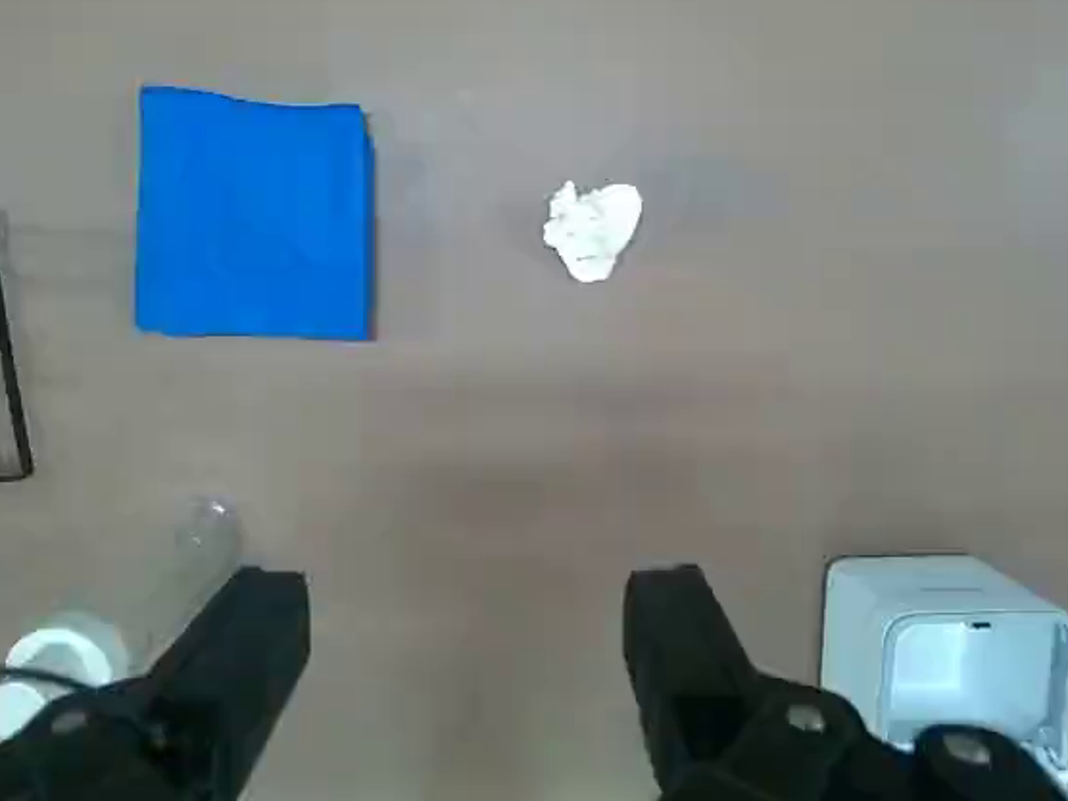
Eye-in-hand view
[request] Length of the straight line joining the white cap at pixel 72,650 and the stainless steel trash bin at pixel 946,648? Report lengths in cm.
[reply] 68.8 cm.
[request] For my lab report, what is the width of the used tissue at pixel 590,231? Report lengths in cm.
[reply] 7.3 cm.
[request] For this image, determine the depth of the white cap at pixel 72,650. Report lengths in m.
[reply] 0.419 m.
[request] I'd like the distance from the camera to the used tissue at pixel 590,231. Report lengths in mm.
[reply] 611 mm.
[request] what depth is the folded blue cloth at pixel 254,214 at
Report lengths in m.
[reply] 0.588 m.
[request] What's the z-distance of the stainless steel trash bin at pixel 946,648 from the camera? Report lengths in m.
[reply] 0.660 m.
